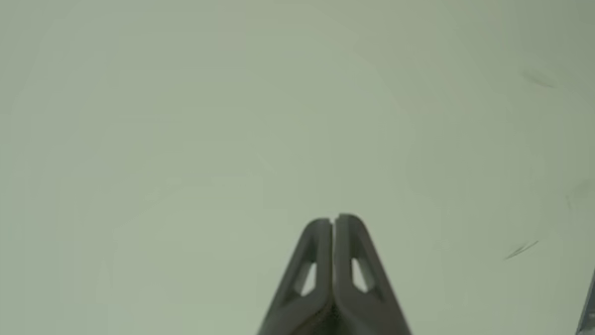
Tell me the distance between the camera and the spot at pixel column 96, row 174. Approx. 0.561 m.
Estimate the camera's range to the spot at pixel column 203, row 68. Approx. 0.515 m.
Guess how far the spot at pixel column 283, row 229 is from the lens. Approx. 0.621 m.
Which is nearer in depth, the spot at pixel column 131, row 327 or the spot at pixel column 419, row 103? The spot at pixel column 419, row 103.
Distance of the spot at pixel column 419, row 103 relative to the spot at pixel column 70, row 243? Approx. 0.447 m.
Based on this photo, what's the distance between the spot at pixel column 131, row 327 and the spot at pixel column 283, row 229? Approx. 0.266 m.
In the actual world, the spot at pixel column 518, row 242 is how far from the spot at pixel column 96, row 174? Approx. 0.550 m.
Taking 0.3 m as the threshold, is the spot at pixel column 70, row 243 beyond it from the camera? Yes.
